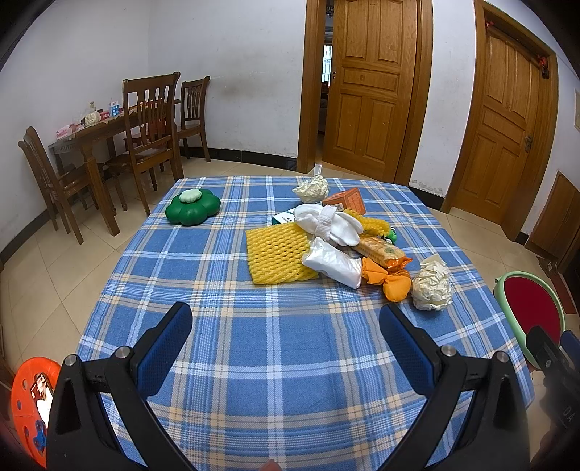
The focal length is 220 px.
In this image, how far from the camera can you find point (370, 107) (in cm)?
162.3

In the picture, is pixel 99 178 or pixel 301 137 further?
pixel 301 137

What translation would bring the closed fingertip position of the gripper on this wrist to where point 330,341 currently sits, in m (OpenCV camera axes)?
(0.042, 0.063, 0.067)

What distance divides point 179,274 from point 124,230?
136.4 centimetres

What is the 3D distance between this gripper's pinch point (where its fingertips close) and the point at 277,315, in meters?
0.100

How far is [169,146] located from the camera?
126.9 centimetres

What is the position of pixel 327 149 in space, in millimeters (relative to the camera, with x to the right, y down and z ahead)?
(404, -913, 2109)

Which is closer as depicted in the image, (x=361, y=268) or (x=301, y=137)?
(x=361, y=268)

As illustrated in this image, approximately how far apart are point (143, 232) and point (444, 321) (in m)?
0.455

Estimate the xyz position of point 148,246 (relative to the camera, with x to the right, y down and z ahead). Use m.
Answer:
(-0.211, 0.009, 0.292)

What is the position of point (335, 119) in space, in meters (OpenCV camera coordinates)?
(0.464, -1.165, 1.891)

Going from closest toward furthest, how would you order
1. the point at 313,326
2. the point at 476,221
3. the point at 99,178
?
1. the point at 313,326
2. the point at 99,178
3. the point at 476,221

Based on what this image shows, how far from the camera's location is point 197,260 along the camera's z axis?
276 millimetres

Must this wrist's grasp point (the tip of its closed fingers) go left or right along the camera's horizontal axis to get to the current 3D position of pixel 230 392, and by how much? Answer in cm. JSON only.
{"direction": "left", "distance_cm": 4.8}

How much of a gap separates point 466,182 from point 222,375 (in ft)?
7.438

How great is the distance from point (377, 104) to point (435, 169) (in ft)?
2.433

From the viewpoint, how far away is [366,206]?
0.403 meters

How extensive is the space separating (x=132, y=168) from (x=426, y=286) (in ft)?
4.699

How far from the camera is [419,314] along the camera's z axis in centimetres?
21.8

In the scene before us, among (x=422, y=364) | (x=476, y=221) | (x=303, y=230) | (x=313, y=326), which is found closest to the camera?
(x=422, y=364)

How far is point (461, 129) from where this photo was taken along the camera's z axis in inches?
45.16

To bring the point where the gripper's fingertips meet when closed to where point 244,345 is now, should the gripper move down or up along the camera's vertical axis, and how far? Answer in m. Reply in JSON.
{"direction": "down", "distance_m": 0.065}

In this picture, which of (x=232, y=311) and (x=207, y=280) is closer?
(x=232, y=311)

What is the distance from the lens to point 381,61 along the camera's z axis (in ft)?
4.273

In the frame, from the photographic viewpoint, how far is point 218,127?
1.971 meters

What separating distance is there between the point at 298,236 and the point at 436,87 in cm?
172.7

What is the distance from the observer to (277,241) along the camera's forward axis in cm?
27.2
